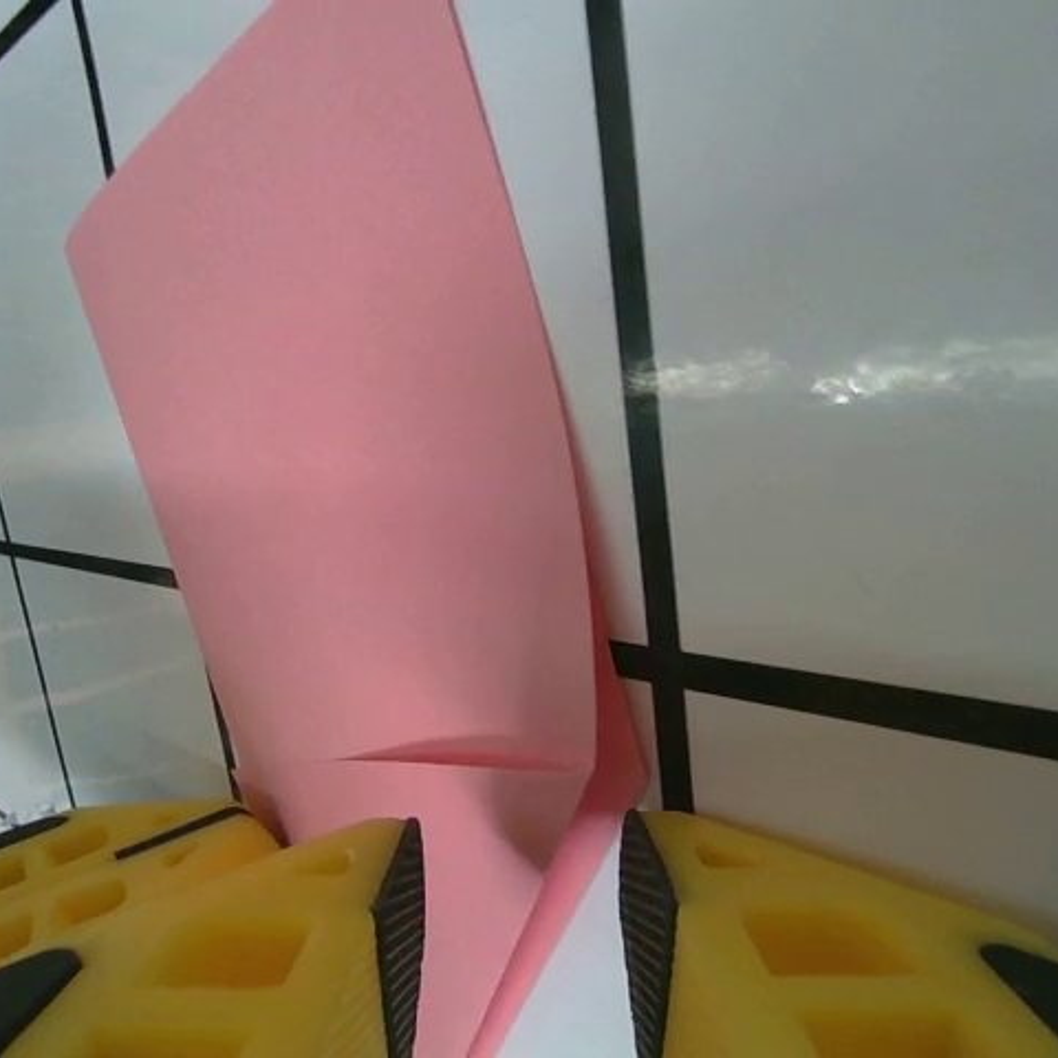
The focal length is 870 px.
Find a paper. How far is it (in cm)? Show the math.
Location: (300, 270)
Endpoints: (235, 46), (518, 1006)
Span in pixels = sqrt((518 - 235)^2 + (1006 - 46)^2) = 1001 px
True span: about 13.3 cm
Distance from the camera = focal length * true span / span in pixels = 870 * 13.3 / 1001 = 11.6 cm
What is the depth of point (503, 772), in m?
0.108
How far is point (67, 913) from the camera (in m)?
0.134
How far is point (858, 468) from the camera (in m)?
0.070
